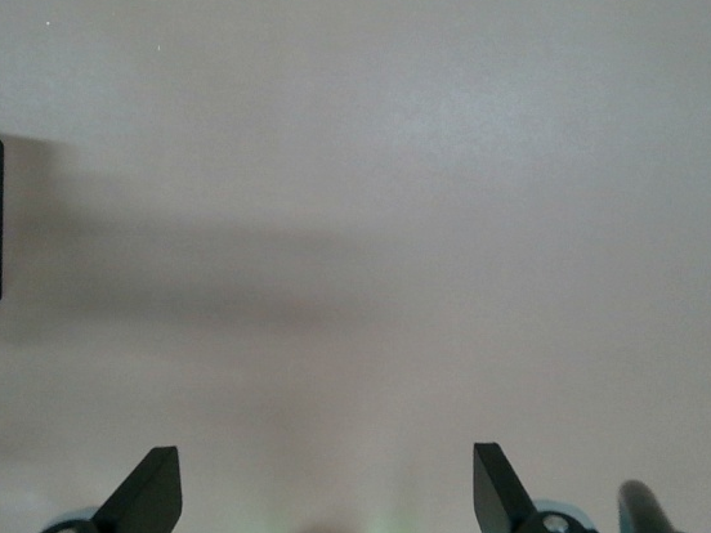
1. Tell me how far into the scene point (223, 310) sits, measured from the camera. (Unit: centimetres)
67 centimetres
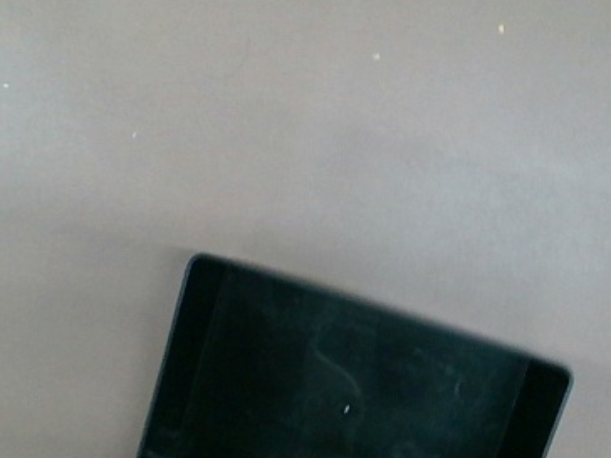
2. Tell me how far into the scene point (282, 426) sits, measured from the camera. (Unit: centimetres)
62 centimetres
